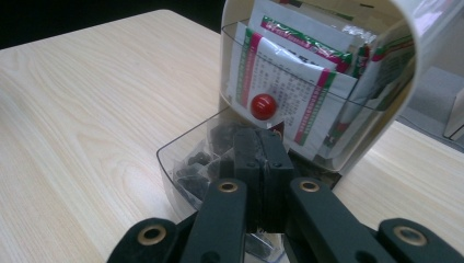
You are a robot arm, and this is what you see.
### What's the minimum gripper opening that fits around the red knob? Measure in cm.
1.6cm or so.

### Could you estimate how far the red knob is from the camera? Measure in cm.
It's 15.1cm away.

